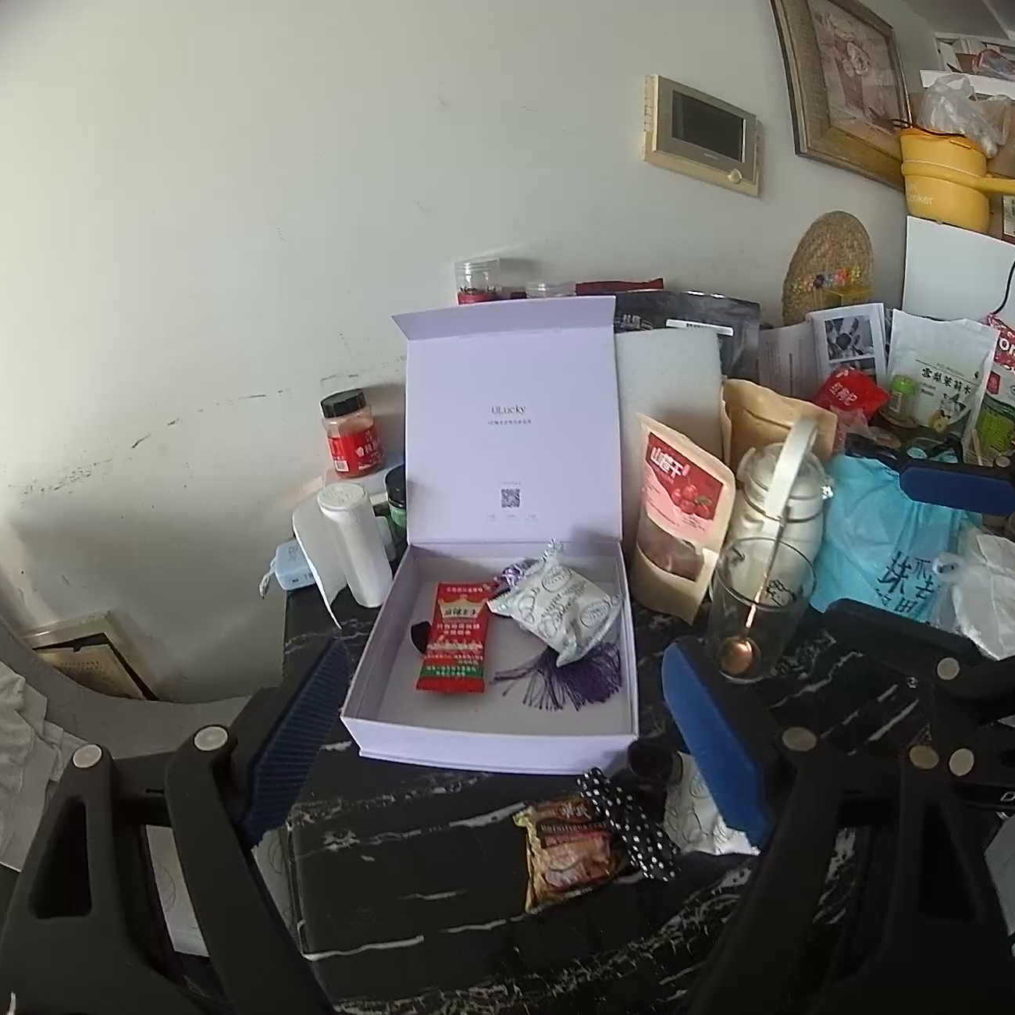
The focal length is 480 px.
### Check whether the width of the red snack packet is under 30 millimeters. (Y/N)
N.

### What is the depth value of the red snack packet, in millimetres? Tell me briefly.
The camera is 439 millimeters from the red snack packet.

### Which is closer to where the photo was taken from, the black marble-patterned tabletop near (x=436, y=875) or the white printed pouch? Tell me briefly.
Should be the black marble-patterned tabletop.

